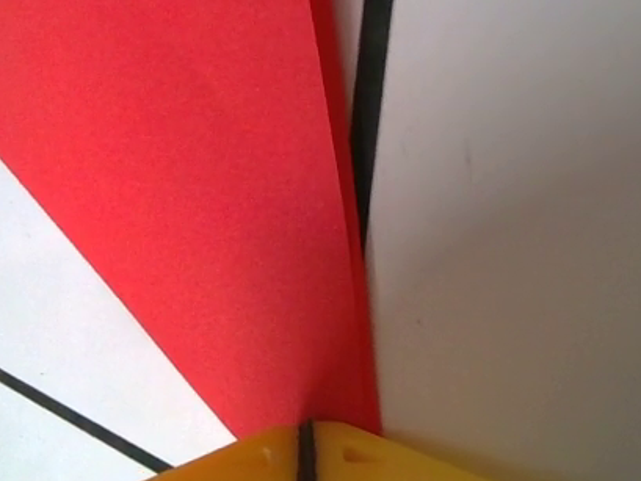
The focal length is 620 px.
* **distance from camera to pixel column 105, row 304:** 4.4 inches
* **pixel column 517, row 207 z-depth:** 2.8 inches
* **measured depth of pixel column 331, row 210:** 3.2 inches
* **depth to pixel column 566, row 345:** 2.9 inches
* **pixel column 638, row 256 camera distance:** 2.6 inches
* **distance from pixel column 235, row 231 to pixel column 517, row 207:** 1.5 inches
* **pixel column 235, row 231 distance from lens:** 3.5 inches
* **pixel column 359, row 455 range from camera:** 3.2 inches
